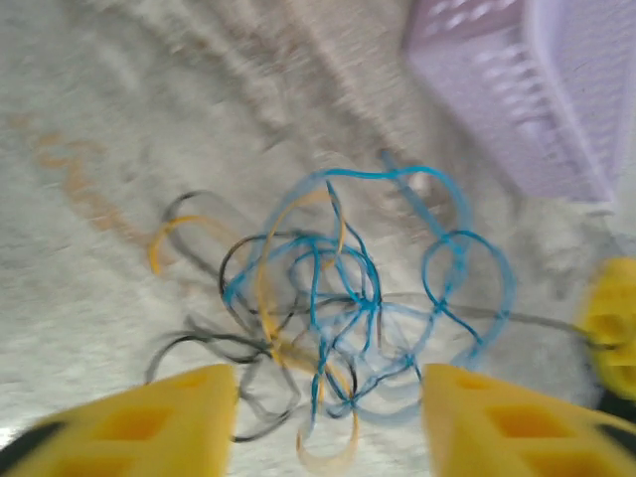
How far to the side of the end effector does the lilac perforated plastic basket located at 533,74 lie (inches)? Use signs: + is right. 4
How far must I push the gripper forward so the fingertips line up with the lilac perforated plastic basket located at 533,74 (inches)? 6
